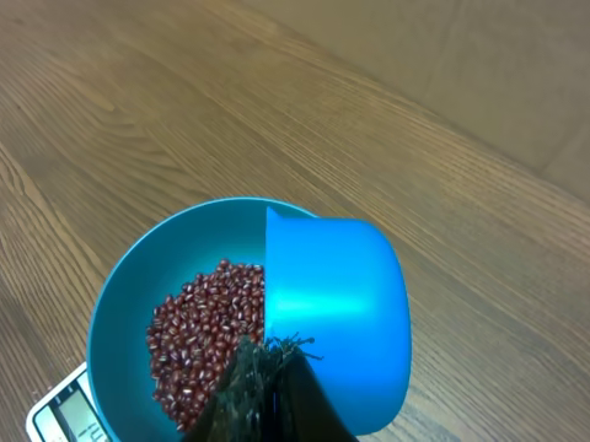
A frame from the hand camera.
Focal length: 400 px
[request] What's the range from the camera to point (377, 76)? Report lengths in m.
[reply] 0.487 meters
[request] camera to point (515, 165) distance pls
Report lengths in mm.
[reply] 421 millimeters
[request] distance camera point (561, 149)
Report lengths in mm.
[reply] 383 millimeters
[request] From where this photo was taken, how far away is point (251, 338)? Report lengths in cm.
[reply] 25.6 centimeters
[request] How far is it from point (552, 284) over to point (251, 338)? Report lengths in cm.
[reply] 26.7 centimeters
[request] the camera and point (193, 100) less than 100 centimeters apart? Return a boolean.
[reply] True
